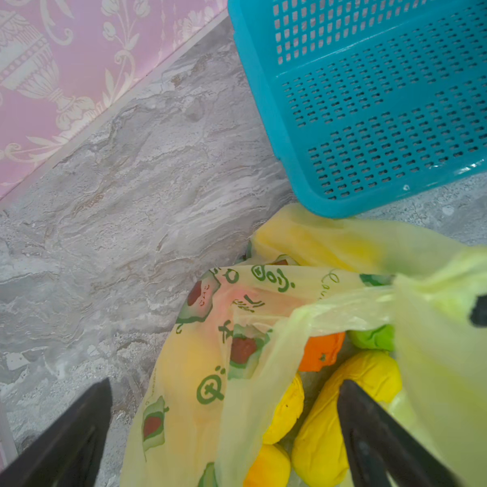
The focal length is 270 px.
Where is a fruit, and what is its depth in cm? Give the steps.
Pixel: (287, 413)
Edges: (268, 444), (302, 387)
Size in the image = sqrt((302 - 268)**2 + (444 - 387)**2) = 66 px
Actual size ~ 5.2 cm
Depth = focal length * actual size / size in the image = 270 * 5.2 / 66 = 21.3 cm
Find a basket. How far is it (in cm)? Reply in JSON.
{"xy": [406, 93], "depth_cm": 32.2}
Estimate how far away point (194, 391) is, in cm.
20.9
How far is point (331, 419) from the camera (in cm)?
21.9
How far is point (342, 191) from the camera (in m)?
0.311
